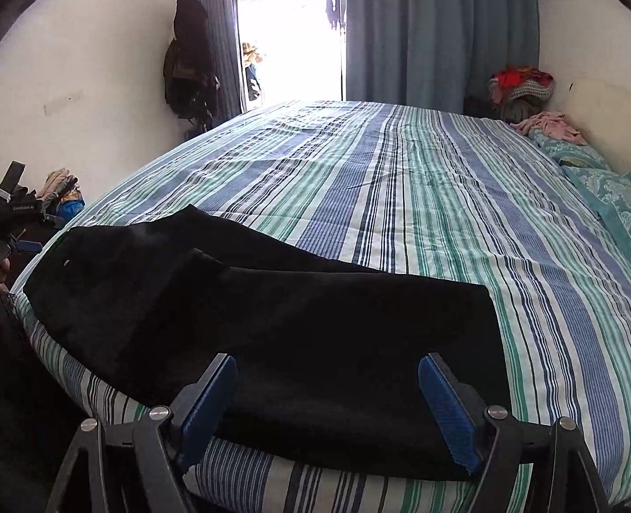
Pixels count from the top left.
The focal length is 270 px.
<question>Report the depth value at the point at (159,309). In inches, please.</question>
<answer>The point at (159,309) sits about 9 inches away.</answer>
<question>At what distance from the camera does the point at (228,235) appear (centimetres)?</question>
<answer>I'd say 31 centimetres.</answer>
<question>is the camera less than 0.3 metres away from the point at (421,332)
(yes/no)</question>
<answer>Yes.</answer>
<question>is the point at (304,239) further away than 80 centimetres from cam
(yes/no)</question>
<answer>No.</answer>
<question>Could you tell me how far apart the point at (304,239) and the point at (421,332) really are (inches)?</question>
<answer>It's about 7 inches.</answer>
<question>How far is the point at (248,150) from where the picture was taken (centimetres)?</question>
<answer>It's 70 centimetres away.</answer>
